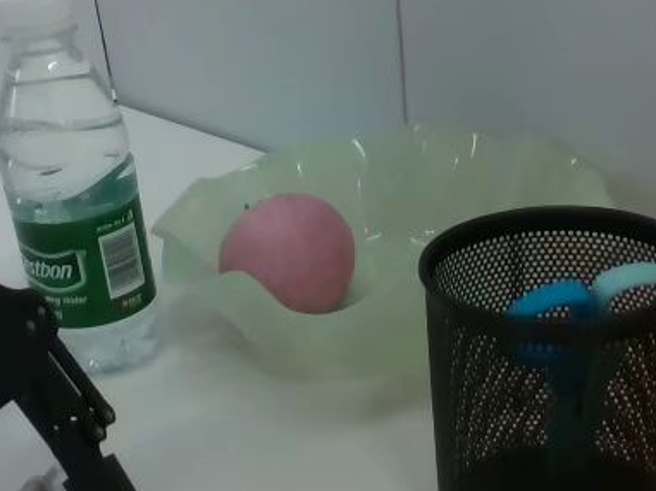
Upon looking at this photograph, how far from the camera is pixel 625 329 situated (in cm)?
29.2

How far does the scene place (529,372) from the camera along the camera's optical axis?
0.30 meters

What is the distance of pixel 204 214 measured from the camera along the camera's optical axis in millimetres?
541

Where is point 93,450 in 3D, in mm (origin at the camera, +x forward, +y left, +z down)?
(358, 81, 71)

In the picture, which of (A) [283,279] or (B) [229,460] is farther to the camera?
(A) [283,279]

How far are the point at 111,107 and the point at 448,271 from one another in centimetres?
18.7

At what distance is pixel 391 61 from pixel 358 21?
35mm

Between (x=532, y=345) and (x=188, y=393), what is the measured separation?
21.9cm

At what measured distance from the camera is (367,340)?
1.410ft

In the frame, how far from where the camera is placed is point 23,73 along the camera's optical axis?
441mm

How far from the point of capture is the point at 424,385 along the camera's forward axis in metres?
0.46

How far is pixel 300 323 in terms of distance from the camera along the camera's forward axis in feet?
1.41

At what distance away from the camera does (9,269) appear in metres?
0.62

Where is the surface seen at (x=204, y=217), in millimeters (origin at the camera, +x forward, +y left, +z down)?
(540, 64, -14)

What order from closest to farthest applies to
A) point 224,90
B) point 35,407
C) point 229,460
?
point 35,407 → point 229,460 → point 224,90

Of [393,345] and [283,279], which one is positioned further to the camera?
[283,279]

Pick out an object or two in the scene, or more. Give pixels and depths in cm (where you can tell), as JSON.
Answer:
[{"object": "water bottle", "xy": [73, 229]}, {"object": "pale green fruit plate", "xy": [379, 255], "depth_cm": 56.9}, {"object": "pink peach", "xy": [286, 252], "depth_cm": 48.9}]
